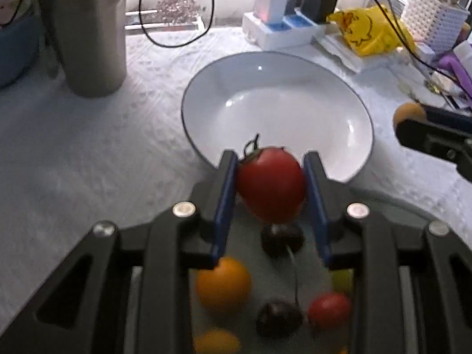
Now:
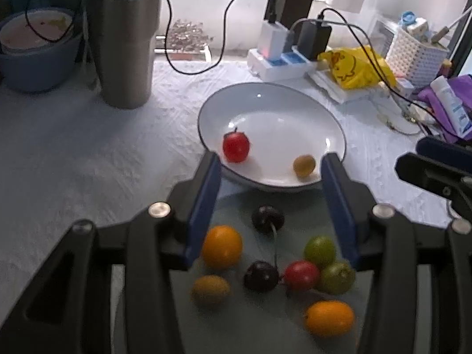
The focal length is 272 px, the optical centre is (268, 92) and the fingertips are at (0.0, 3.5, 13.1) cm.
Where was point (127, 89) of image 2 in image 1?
[95, 71]
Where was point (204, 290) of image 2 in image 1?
[209, 353]
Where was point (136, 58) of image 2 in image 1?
[101, 31]
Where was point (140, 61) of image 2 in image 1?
[106, 34]
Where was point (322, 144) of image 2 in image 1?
[342, 127]
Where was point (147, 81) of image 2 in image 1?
[119, 60]
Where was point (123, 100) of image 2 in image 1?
[92, 86]
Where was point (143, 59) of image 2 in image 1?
[110, 32]
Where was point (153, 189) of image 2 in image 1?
[128, 203]
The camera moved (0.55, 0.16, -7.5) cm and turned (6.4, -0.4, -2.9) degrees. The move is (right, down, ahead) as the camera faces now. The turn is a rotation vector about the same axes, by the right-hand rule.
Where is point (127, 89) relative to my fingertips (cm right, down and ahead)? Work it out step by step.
Match in image 1: (95, 71)
Lens distortion: too large to triangulate
Depth ≈ 29.8 cm
Right of the camera ≈ -17.1 cm
Down from the camera ≈ -0.4 cm
From the fingertips = (right, down, depth) − fingertips = (-17.1, -0.4, 29.8) − (0.0, 3.5, 13.1) = (-17.1, -3.9, 16.7) cm
Would closing now pinch that exact spot? no
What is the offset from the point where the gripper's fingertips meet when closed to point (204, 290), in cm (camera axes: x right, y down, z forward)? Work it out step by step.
Match in image 1: (209, 353)
Lens distortion: too large to triangulate
Depth ≈ 15.0 cm
Right of the camera ≈ -4.5 cm
Down from the camera ≈ 13.9 cm
From the fingertips = (right, down, depth) − fingertips = (-4.5, 13.9, 15.0) − (0.0, 3.5, 13.1) = (-4.5, 10.4, 1.9) cm
Would closing now pinch that exact spot? no
